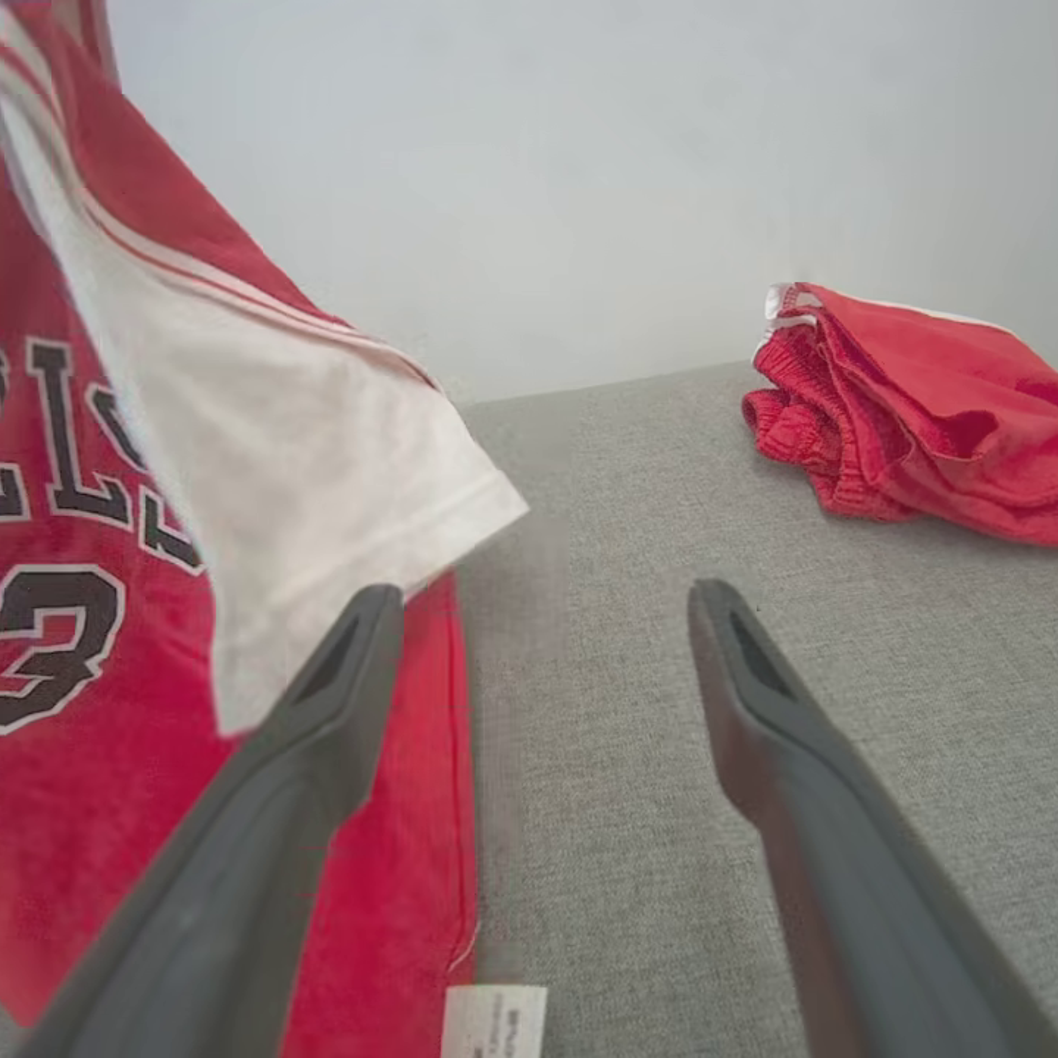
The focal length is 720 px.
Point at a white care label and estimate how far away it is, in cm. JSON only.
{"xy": [492, 1011], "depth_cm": 15.5}
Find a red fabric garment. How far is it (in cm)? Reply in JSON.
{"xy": [930, 423], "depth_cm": 24.7}
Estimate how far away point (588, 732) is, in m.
0.214
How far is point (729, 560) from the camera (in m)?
0.271
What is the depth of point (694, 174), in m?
0.539
